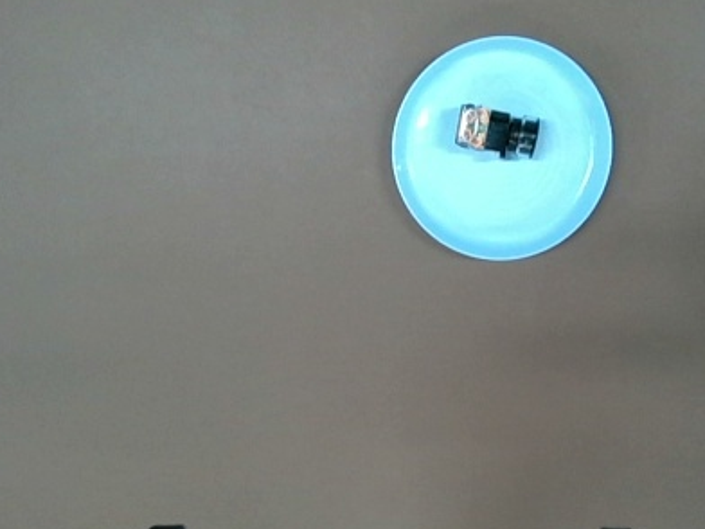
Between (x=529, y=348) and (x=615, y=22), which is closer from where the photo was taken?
(x=615, y=22)

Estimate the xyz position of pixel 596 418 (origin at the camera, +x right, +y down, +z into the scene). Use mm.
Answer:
(229, 144, 626)

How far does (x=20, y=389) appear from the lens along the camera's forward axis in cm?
71.6

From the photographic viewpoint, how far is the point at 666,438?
0.618 meters

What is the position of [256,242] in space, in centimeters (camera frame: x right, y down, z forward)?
(-8.5, -2.0, 65.2)

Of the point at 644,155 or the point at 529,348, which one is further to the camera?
the point at 529,348

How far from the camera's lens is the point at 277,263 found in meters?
0.653

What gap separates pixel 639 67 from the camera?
572 millimetres

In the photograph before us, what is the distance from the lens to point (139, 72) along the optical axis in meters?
0.645

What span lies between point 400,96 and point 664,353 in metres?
0.332

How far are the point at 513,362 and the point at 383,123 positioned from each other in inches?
9.66

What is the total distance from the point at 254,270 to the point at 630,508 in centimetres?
42.4

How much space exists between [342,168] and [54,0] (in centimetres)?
28.5

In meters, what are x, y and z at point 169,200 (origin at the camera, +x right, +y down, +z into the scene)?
(-0.163, -0.057, 0.659)

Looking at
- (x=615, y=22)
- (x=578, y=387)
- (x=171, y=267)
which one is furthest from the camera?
(x=171, y=267)

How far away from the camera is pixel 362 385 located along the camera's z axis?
2.160ft

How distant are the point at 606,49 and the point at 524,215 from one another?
0.154 metres

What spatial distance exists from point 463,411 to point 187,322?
0.272 metres

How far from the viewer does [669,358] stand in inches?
23.85

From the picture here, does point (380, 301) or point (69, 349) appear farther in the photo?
point (69, 349)

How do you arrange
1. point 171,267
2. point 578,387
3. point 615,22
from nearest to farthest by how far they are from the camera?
point 615,22, point 578,387, point 171,267

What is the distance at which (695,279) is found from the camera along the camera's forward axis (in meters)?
0.591

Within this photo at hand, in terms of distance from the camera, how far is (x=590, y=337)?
2.018 feet
